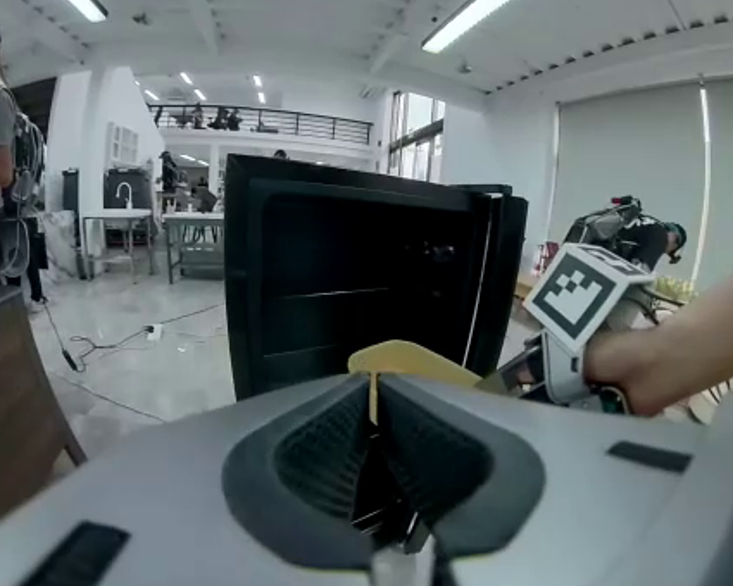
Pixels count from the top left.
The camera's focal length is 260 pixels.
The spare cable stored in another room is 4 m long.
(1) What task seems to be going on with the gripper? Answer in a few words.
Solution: Handling a flat yellowish object
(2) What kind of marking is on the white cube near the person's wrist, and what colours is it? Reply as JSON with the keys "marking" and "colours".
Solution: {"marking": "square fiducial marker", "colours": ["black", "white"]}
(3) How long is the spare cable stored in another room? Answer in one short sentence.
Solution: The spare cable is 4 m long.
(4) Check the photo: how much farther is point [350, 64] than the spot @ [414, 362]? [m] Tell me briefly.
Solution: Something like 2.04 meters.
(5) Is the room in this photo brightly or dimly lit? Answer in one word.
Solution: Brightly
